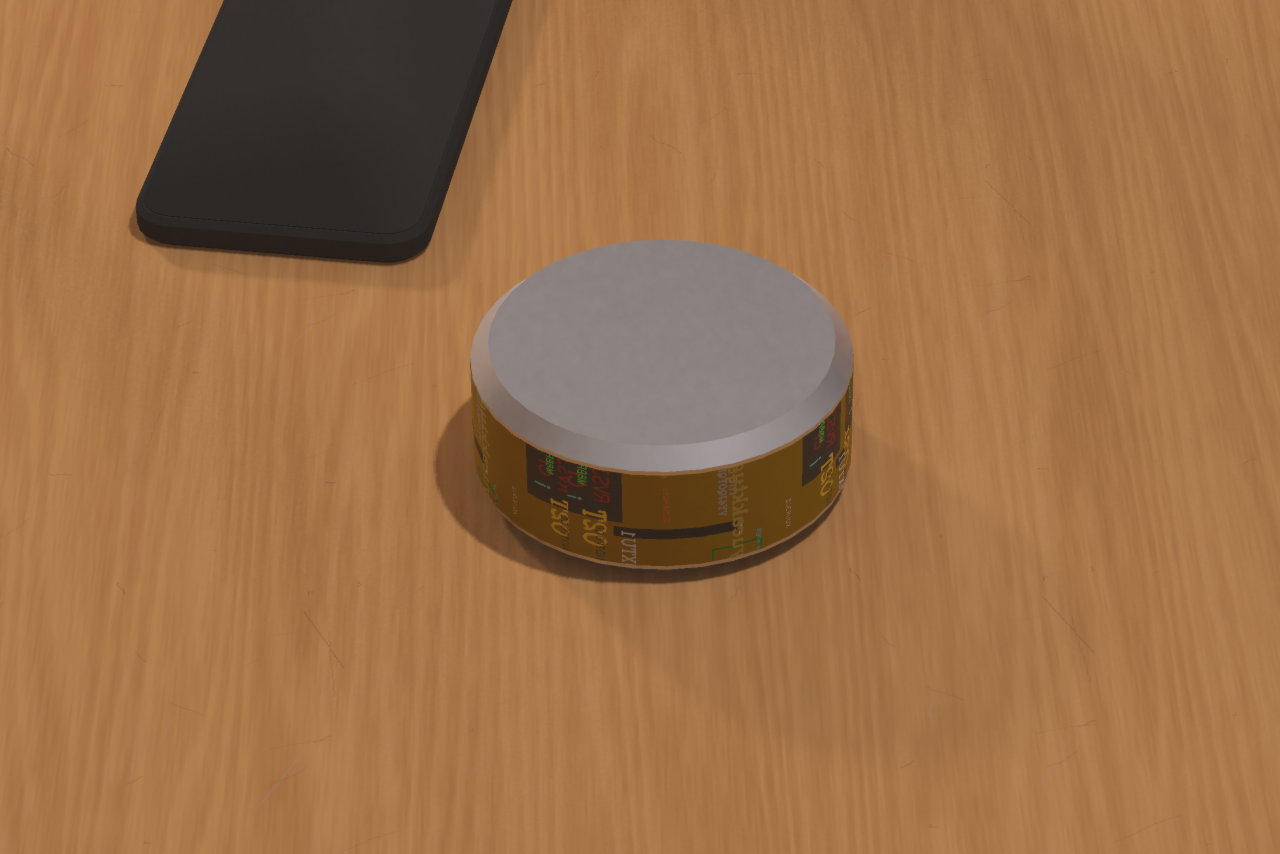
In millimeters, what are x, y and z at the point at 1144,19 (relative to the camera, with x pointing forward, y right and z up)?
(1162, 130, 105)

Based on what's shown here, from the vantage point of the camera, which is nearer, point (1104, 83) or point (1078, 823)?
point (1078, 823)

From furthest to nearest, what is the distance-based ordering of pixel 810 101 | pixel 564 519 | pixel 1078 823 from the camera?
1. pixel 810 101
2. pixel 564 519
3. pixel 1078 823

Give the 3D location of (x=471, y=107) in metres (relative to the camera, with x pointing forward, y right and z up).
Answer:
(1.123, -0.042, 0.080)

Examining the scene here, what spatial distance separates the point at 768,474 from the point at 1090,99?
0.670 feet

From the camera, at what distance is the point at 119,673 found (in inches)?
37.80

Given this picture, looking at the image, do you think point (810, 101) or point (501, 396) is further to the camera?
point (810, 101)

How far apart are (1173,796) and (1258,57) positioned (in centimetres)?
28.4

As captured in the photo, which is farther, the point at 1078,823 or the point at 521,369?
the point at 521,369

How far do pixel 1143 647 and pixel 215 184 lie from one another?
0.884 feet

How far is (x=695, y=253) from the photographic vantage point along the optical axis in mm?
1020

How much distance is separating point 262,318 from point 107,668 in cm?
12.9

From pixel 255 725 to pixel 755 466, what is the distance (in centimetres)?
12.1

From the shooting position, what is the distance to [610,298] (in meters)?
1.007

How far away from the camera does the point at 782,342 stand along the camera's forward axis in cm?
99.3

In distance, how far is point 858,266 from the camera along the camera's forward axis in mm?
1076

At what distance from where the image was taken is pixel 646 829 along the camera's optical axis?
919 millimetres

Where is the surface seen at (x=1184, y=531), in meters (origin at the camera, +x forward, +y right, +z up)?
(0.994, 0.120, -0.023)

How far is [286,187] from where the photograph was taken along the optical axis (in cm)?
109.1

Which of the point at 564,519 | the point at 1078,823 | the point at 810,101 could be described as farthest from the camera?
the point at 810,101

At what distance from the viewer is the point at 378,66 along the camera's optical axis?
1133 mm

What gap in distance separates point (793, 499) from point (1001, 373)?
83mm

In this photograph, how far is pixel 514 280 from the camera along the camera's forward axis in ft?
3.520
